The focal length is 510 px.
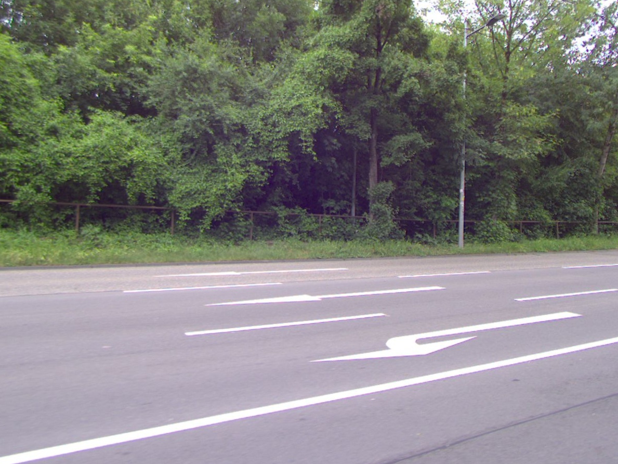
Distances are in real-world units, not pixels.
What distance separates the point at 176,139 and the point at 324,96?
4.58 meters

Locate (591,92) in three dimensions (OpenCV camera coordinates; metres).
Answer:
(11.05, -5.26, 20.49)

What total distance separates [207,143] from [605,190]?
23.1 metres

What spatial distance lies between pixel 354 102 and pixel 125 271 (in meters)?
8.93

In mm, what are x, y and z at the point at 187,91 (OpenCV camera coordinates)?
(-3520, -3908, 14524)

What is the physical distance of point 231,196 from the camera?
16.6 m

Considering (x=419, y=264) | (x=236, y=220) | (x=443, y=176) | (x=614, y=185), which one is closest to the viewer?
(x=419, y=264)

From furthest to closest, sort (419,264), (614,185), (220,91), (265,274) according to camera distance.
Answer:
(614,185) > (220,91) > (419,264) > (265,274)

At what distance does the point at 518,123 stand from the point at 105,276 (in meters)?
16.8

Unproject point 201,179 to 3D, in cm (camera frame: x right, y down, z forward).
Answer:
(-311, -146, 1461)

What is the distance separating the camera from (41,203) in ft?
42.8

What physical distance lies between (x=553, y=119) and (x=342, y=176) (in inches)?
402

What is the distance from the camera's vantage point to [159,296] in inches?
317

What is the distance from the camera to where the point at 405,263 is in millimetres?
13597

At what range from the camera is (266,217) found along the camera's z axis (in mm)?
17139

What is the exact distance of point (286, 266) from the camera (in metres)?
12.2

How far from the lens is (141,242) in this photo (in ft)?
44.1

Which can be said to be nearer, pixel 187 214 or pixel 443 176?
pixel 187 214

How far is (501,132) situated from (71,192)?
15568 millimetres

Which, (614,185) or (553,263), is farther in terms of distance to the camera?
(614,185)

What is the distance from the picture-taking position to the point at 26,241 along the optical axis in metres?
11.8

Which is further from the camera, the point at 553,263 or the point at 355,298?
the point at 553,263

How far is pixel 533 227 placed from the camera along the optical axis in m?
22.8
